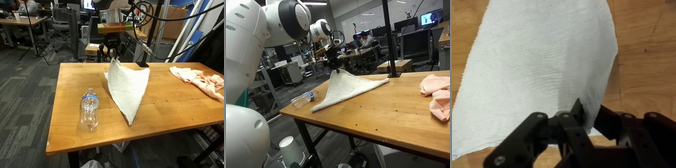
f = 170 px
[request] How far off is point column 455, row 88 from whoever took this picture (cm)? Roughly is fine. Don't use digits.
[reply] thirty-one centimetres
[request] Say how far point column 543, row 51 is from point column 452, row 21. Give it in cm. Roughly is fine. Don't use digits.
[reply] eighteen centimetres
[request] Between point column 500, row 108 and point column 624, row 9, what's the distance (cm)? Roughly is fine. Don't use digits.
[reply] twenty-four centimetres
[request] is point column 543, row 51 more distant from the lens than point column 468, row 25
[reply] no
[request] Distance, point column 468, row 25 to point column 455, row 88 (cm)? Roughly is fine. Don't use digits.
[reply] twelve centimetres
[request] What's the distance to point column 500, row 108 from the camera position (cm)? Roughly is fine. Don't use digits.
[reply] twenty-seven centimetres
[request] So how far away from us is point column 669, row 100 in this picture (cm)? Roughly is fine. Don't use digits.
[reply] twenty-seven centimetres
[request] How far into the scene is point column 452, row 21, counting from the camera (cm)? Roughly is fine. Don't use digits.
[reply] twenty-eight centimetres
